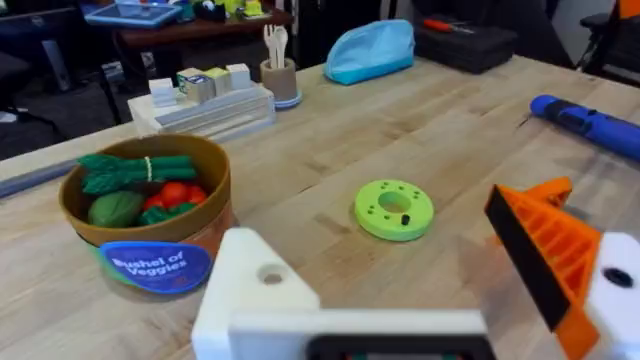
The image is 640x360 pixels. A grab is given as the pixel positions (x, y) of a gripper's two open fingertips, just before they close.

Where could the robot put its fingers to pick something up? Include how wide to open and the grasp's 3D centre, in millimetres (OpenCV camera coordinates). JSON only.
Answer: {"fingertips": [[341, 207], [398, 211]], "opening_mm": 66, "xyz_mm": [62, 30, 425]}

